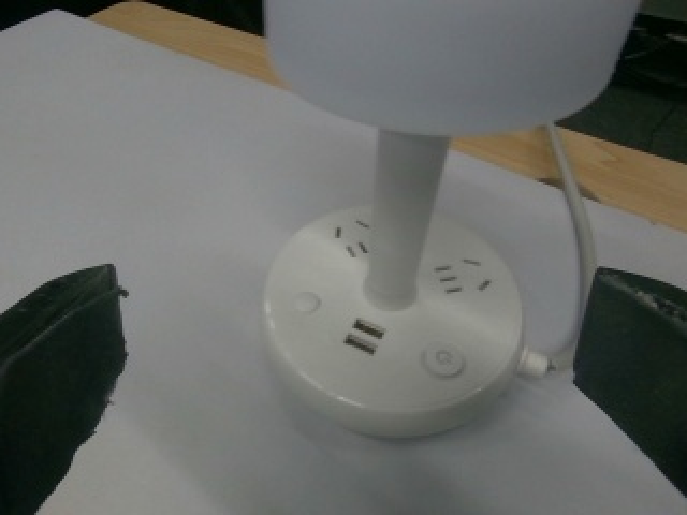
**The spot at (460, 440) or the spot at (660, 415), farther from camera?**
spot at (460, 440)

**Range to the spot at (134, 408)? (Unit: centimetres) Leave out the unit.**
20.4

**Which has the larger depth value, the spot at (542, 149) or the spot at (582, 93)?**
spot at (542, 149)

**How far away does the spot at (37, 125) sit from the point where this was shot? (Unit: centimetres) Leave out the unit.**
34.6

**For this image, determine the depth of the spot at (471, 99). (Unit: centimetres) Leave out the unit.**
9.8

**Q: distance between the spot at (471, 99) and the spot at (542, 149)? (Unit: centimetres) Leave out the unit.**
29.7

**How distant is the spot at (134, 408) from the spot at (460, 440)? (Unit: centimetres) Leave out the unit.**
14.4

